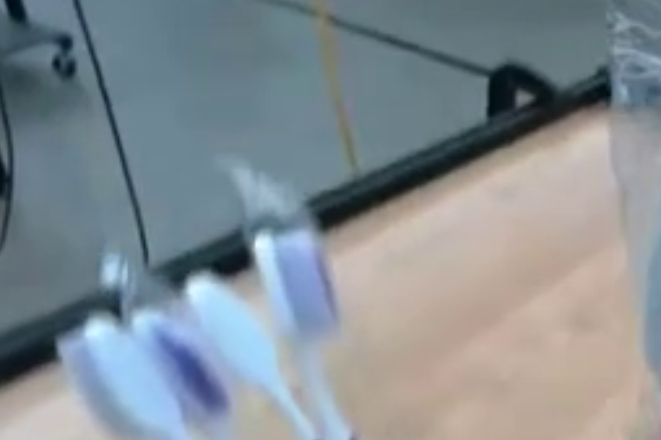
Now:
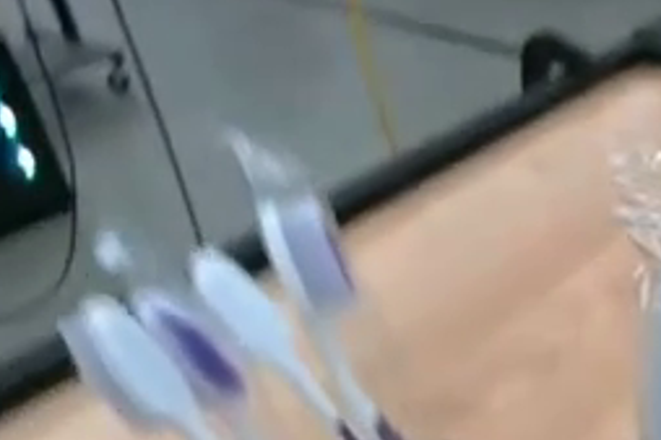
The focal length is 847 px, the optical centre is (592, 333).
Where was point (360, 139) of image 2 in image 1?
[313, 144]
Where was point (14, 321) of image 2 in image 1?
out of view
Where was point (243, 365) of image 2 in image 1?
[230, 386]
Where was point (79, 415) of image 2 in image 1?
[25, 416]
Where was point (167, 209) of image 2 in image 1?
[111, 200]
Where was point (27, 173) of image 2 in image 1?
out of view
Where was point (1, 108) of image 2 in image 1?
out of view
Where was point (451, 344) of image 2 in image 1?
[408, 365]
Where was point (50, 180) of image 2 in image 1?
out of view
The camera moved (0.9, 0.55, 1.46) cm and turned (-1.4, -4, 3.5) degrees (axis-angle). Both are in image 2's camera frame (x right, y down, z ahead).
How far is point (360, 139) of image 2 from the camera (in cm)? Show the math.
Match in image 1: (313, 144)
Lens distortion: small
Without the rotation = (313, 144) rotated by (1.4, 4, -3.5) degrees = (364, 142)
Disparity in x = 364 - 360 = 4 px, too small to triangulate
Depth by eye: about 271.9 cm
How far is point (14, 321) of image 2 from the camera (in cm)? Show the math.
Match in image 1: out of view, so can't triangulate
Depth by eye: about 198.9 cm
